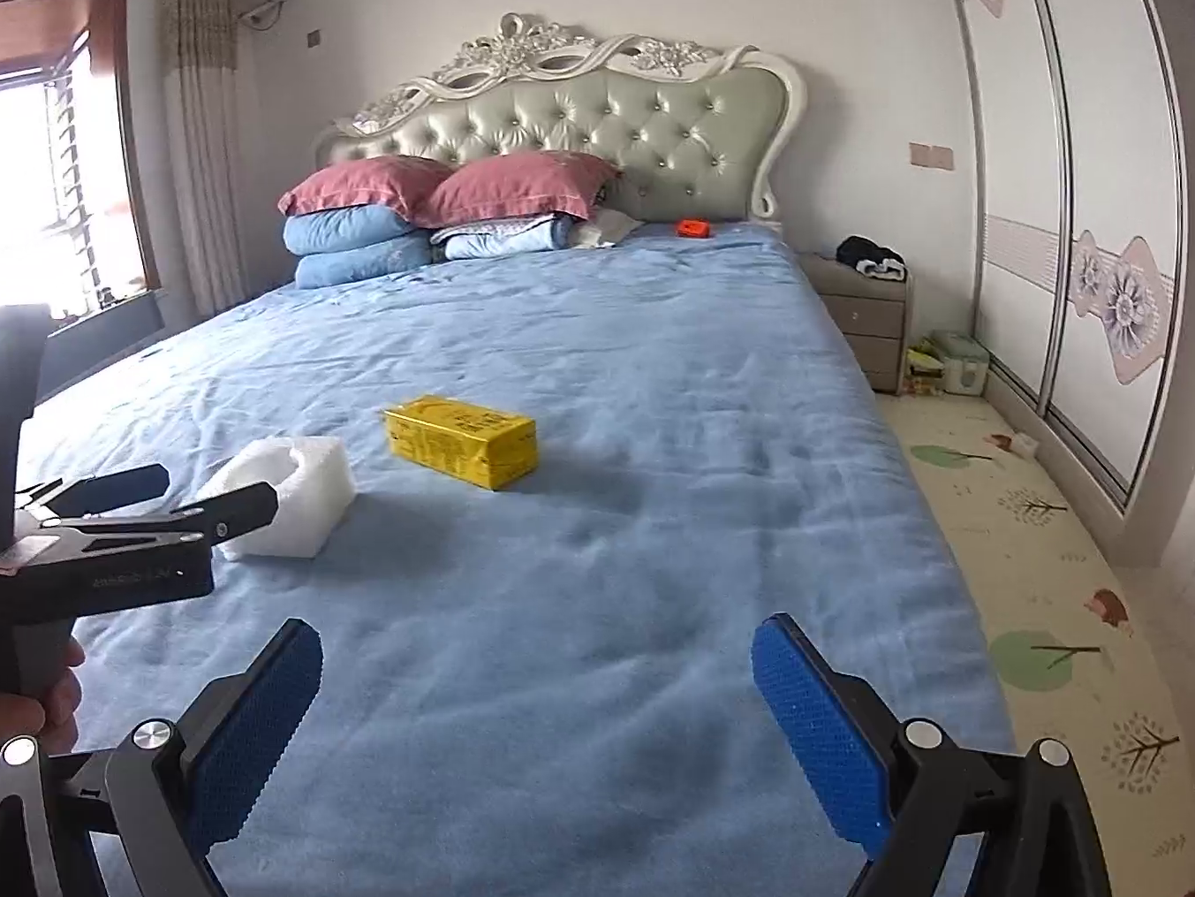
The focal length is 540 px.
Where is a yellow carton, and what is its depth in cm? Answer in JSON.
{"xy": [459, 439], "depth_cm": 37.1}
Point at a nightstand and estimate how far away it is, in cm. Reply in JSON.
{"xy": [868, 319], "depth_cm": 150.1}
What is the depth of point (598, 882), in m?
0.14
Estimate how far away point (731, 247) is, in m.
1.28
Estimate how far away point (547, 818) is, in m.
0.16
